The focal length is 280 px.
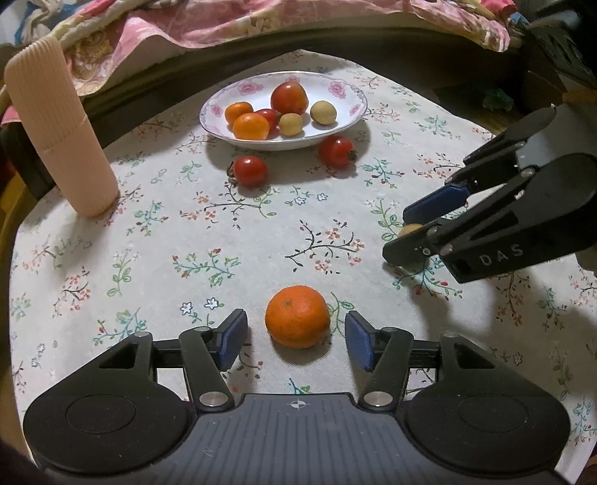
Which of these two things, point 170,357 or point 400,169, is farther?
point 400,169

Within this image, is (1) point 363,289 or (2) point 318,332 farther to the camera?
(1) point 363,289

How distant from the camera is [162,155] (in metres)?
0.284

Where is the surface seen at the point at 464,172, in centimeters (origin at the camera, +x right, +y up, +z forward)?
(11.4, 5.4, 15.8)

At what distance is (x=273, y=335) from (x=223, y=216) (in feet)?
0.382

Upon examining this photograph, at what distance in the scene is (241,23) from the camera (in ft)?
0.876

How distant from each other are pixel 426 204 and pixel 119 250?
25.1cm

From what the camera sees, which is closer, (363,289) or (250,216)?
(363,289)

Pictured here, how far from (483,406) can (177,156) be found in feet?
1.072

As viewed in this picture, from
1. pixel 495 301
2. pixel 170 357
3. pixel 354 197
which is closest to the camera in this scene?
pixel 170 357

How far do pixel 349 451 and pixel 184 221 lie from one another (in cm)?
21.8

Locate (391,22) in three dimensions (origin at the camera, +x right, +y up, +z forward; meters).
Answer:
(0.191, 0.466, 0.395)

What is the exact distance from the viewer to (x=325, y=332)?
15.2 centimetres

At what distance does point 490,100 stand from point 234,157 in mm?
1269

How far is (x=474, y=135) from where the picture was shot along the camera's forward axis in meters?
0.278

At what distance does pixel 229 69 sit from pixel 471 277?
1.273 feet

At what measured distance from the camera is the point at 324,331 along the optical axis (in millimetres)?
150

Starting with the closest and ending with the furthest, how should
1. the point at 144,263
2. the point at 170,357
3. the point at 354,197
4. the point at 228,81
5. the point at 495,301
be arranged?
1. the point at 170,357
2. the point at 495,301
3. the point at 144,263
4. the point at 354,197
5. the point at 228,81

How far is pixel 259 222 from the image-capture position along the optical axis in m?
0.219

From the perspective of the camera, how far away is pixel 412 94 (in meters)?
0.342

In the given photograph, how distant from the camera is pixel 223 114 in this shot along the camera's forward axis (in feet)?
0.973

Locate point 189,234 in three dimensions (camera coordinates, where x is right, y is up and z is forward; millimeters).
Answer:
(-88, 14, 215)

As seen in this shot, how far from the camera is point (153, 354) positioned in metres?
0.083
